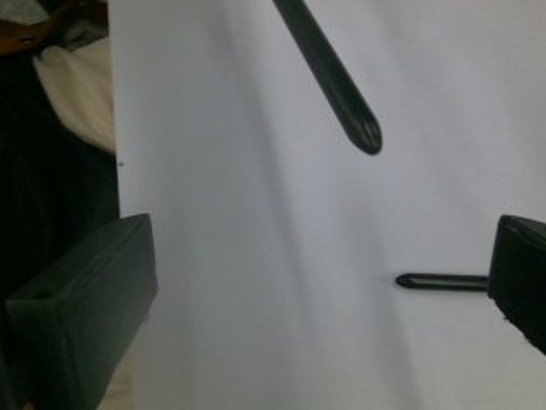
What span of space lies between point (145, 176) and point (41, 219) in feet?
0.35

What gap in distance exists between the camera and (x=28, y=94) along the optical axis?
0.28 m

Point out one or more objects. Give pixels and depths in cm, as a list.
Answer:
- rod (354, 115): 8.2 cm

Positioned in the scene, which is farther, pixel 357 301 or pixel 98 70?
pixel 98 70

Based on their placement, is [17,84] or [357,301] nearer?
[357,301]

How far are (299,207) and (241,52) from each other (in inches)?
3.50

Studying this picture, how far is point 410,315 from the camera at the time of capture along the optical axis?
0.17 m

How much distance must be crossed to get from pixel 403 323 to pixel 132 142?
0.16 meters

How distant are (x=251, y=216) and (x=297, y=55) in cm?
8.7

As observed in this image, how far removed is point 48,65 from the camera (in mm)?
309

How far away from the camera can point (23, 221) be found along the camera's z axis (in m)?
0.25

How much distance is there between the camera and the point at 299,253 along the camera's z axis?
0.583ft

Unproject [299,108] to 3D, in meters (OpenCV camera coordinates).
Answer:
(0.014, -0.049, 0.188)

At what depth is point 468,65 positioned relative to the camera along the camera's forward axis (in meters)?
0.18

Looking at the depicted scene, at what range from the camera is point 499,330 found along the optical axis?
160mm

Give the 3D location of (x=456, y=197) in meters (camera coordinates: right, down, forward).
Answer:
(0.086, -0.004, 0.171)

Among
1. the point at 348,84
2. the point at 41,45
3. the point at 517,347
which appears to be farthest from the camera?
the point at 41,45

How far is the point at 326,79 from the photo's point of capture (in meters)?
0.09
